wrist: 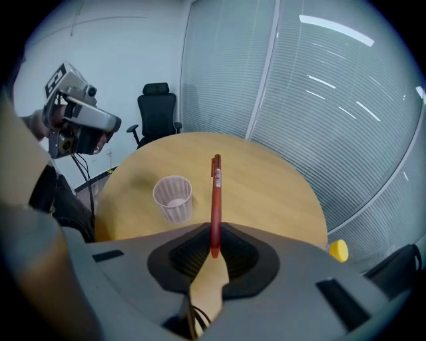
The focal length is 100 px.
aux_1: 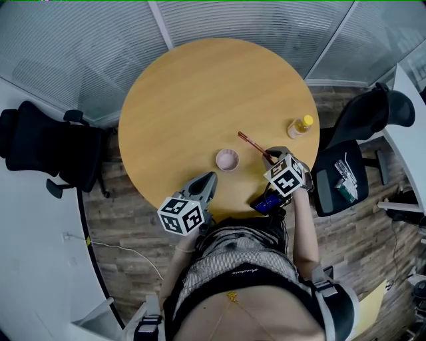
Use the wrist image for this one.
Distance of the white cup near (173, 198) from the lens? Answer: about 27.7 centimetres
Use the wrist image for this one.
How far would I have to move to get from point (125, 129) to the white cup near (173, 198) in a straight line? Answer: about 150.4 centimetres
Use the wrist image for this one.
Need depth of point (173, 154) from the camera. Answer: about 46.2 centimetres
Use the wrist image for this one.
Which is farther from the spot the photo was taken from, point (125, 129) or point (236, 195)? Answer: point (125, 129)
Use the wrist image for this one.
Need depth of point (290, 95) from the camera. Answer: about 44.8 centimetres
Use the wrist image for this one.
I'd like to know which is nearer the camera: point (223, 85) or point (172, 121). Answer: point (223, 85)
